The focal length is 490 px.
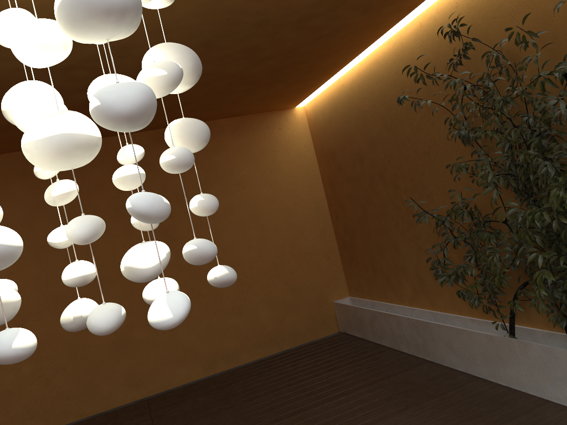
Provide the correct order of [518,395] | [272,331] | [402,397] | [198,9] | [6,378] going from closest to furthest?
[198,9] < [518,395] < [402,397] < [6,378] < [272,331]

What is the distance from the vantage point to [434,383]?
159 inches

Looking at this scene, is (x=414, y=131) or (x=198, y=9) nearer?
(x=198, y=9)

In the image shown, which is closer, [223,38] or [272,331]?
[223,38]

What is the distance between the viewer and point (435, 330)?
4.39 metres

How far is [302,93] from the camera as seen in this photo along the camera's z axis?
5824 millimetres

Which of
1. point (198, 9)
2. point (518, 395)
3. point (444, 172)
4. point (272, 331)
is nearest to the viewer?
point (198, 9)

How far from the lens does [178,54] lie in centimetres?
122

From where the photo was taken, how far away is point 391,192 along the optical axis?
5016mm

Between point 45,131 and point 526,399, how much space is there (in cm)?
357

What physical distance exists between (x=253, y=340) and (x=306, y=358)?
79 centimetres

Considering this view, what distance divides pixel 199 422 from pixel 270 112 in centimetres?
378

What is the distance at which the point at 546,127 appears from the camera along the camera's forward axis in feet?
9.25

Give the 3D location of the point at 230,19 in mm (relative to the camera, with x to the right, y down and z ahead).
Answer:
(-356, -1286, 3273)

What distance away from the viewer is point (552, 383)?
3269 mm

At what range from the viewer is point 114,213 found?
563cm

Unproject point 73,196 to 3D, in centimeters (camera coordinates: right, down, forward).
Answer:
(-49, -4, 115)

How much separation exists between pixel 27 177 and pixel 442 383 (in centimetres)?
467

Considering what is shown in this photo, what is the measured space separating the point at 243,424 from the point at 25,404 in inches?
103

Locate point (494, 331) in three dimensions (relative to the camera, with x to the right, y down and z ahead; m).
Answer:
(1.73, 0.98, 4.02)

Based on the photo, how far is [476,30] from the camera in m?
3.53

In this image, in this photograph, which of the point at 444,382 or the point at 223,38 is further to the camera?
the point at 444,382

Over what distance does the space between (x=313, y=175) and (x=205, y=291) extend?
2.04 m
